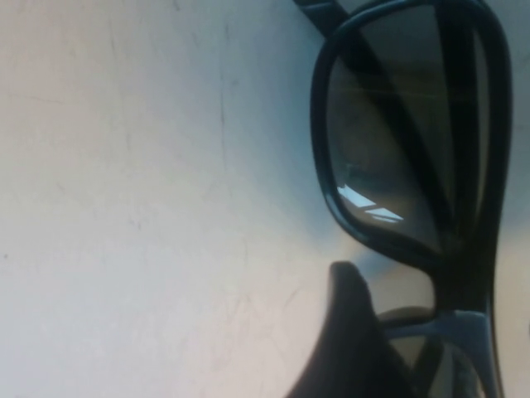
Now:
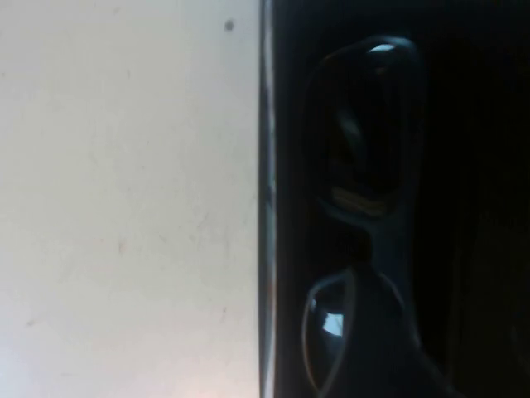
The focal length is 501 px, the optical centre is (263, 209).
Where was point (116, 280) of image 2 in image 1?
out of view
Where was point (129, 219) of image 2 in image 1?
out of view
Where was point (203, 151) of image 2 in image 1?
out of view
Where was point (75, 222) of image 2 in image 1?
out of view
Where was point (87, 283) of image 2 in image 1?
out of view
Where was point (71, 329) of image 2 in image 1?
out of view
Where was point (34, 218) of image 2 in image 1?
out of view
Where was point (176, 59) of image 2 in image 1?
out of view
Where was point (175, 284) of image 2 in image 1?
out of view
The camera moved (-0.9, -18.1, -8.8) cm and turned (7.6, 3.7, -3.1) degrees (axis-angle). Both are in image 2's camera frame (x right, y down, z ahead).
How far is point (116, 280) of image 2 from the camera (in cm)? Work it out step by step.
In image 1: out of view, so can't triangulate
Depth ≈ 19.3 cm
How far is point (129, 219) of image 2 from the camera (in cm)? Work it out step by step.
In image 1: out of view, so can't triangulate
Depth ≈ 18.9 cm
